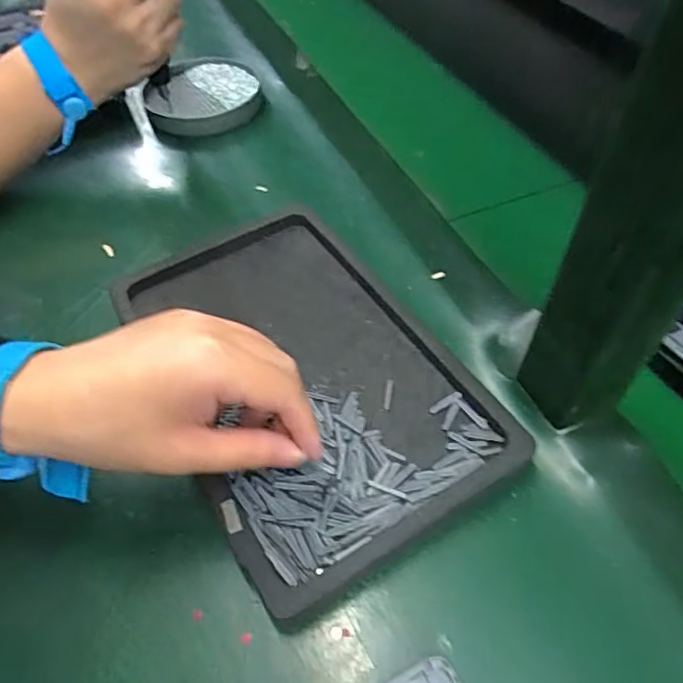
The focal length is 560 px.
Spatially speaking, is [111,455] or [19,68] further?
[19,68]

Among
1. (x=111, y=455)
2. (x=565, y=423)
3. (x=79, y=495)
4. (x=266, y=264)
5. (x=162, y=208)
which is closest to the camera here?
(x=111, y=455)

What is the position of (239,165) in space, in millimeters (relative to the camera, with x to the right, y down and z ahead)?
(-92, -159, 510)

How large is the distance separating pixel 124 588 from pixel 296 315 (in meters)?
0.185

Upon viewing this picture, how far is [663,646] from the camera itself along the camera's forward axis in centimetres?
24.9

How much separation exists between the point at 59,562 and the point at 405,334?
0.227 meters

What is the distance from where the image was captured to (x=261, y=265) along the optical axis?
405mm

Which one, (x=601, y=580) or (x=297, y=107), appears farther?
(x=297, y=107)

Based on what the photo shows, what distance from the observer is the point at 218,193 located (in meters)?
0.488

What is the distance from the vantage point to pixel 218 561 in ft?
0.928

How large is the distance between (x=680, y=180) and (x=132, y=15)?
1.281 ft

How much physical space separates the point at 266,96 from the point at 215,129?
65 mm

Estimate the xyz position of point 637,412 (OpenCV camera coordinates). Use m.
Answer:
(0.165, 0.040, 0.315)

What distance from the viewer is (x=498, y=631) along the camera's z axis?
10.25 inches

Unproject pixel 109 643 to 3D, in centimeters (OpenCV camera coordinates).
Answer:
(-10.8, 14.1, 26.3)

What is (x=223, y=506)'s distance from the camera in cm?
27.8

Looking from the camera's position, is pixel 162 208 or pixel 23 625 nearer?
pixel 23 625

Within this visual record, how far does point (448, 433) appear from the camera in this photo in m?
0.305

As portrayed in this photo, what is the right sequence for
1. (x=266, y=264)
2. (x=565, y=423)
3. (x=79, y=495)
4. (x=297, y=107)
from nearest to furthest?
(x=79, y=495)
(x=565, y=423)
(x=266, y=264)
(x=297, y=107)

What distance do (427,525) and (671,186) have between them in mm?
177

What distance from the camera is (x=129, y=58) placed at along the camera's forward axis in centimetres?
43.3

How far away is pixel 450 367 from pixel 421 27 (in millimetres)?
752

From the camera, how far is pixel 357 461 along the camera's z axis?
0.972 feet
